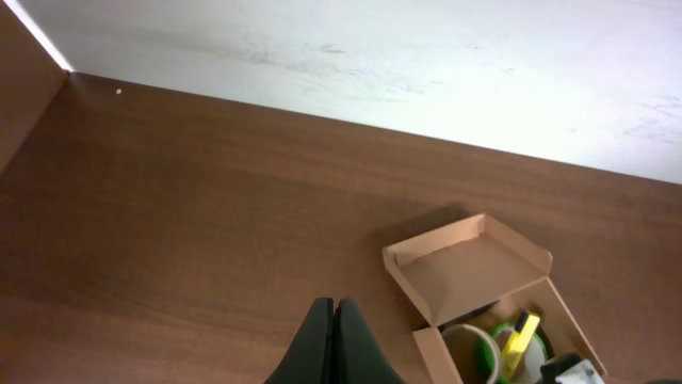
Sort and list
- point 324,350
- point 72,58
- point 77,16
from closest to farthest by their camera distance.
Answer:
1. point 324,350
2. point 77,16
3. point 72,58

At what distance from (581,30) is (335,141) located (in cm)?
41.6

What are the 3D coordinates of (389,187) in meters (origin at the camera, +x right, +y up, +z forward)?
(0.088, 0.010, 0.647)

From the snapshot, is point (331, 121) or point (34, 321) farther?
point (331, 121)

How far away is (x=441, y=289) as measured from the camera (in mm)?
527

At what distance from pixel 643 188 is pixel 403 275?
0.56m

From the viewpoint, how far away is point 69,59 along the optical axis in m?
0.66

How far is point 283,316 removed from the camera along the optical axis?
531 millimetres

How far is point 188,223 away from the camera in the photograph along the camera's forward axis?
0.58 m

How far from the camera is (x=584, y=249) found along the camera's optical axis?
2.071 ft

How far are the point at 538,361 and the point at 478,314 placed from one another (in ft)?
0.33

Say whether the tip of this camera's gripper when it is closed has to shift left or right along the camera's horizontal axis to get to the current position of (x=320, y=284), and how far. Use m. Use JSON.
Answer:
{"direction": "left", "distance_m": 0.034}

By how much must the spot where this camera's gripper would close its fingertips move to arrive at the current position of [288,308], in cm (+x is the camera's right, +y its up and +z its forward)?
(-8.3, -14.6, 44.2)

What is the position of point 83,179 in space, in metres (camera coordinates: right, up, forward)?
(-0.448, 0.023, 0.593)

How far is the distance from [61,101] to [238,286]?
50.7 cm

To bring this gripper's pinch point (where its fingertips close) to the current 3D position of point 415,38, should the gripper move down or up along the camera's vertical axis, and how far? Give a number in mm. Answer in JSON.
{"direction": "up", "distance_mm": 259}

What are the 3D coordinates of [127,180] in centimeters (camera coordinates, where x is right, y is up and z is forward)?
(-37.5, 2.1, 60.0)

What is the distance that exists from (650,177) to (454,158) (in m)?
0.42

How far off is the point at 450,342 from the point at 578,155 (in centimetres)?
45.9

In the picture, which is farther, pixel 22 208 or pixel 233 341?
pixel 22 208

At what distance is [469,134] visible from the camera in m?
0.68

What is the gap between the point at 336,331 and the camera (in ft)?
0.24

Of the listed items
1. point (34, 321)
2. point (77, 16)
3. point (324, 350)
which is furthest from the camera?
point (77, 16)

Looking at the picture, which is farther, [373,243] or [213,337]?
[373,243]

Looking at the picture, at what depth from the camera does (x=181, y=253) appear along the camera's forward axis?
556mm

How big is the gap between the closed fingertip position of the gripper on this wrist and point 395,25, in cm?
48.3

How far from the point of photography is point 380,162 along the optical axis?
2.192 ft
